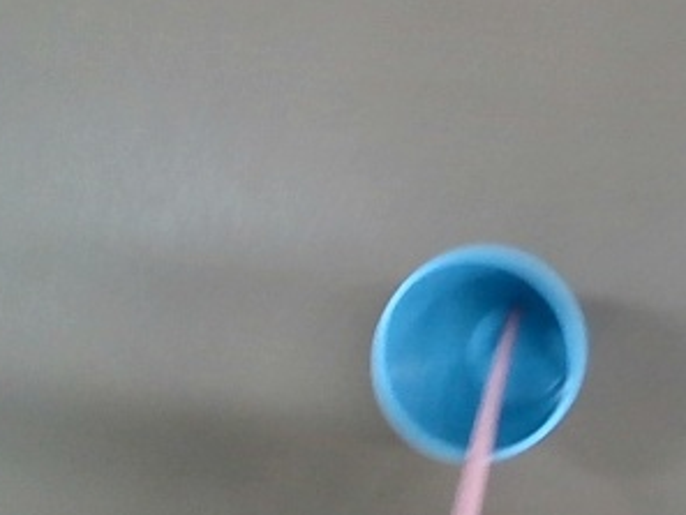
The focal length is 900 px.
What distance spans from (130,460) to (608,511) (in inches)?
9.48

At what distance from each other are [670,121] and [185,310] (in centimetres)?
25.9

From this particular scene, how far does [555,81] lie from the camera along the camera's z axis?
16.67 inches

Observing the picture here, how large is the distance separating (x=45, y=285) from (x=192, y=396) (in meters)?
0.104

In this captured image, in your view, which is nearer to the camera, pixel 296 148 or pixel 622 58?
pixel 622 58

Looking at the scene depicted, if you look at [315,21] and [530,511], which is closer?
[530,511]

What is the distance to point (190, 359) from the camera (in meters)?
0.470

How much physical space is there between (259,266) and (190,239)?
1.62 inches

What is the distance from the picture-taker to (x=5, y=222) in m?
0.515

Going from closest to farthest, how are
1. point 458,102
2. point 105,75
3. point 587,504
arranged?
point 587,504 → point 458,102 → point 105,75

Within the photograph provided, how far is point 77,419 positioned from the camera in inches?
19.21

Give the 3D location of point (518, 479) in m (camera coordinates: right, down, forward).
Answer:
(0.082, 0.104, 0.412)

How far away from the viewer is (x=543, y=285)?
1.117 feet

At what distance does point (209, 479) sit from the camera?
46.0 cm

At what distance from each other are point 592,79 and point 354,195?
130mm

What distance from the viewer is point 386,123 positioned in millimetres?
448

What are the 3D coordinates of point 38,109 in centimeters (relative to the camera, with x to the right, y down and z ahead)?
(-16.2, -8.0, 51.5)

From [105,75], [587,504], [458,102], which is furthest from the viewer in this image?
[105,75]

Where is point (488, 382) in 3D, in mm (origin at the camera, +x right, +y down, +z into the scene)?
(64, 55, 389)

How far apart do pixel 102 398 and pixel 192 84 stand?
6.66 inches

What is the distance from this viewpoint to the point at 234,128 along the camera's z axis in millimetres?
474

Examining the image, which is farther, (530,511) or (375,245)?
(375,245)

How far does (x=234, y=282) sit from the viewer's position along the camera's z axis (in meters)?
0.466
